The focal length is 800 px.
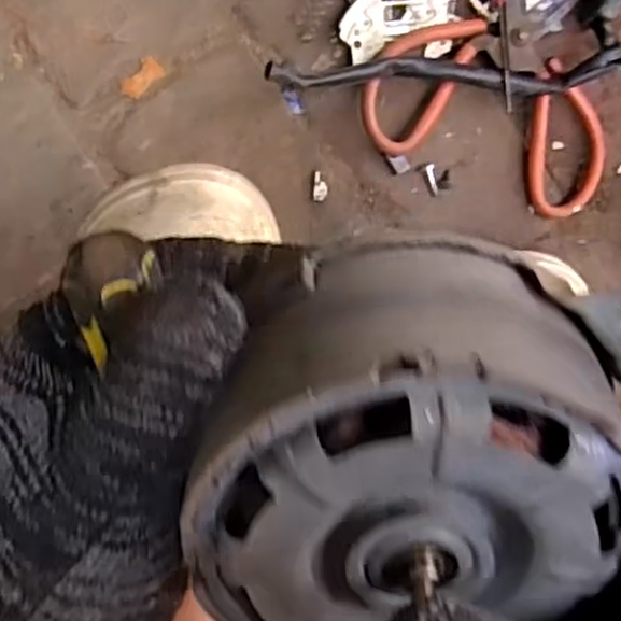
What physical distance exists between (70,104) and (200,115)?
0.080 metres

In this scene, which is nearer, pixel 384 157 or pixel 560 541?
pixel 560 541

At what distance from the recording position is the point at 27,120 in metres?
0.505

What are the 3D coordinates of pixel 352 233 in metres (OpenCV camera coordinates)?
(0.028, -0.051, 0.535)

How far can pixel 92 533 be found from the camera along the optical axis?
0.188 metres

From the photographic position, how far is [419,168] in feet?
1.734

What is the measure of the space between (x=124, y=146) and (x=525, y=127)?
10.34 inches

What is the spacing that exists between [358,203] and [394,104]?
6.7 cm

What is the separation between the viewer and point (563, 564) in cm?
16.8

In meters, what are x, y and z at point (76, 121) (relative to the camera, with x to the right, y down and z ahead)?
(-0.145, -0.118, 0.512)

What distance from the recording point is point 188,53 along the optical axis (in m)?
0.517

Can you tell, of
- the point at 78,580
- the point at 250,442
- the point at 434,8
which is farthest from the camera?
the point at 434,8

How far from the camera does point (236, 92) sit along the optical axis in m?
0.518

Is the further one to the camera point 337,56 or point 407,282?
point 337,56

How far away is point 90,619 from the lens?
0.197 m

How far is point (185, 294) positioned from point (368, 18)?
0.392 meters

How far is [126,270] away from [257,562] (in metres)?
0.068

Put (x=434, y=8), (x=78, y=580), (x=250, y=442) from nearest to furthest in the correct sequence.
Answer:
1. (x=250, y=442)
2. (x=78, y=580)
3. (x=434, y=8)

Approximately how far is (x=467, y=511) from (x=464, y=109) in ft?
1.336

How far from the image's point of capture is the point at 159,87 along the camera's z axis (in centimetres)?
51.4

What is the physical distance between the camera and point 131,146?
1.684 ft

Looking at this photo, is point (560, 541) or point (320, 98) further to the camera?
point (320, 98)

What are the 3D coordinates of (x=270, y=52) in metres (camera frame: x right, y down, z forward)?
(-0.025, -0.163, 0.519)
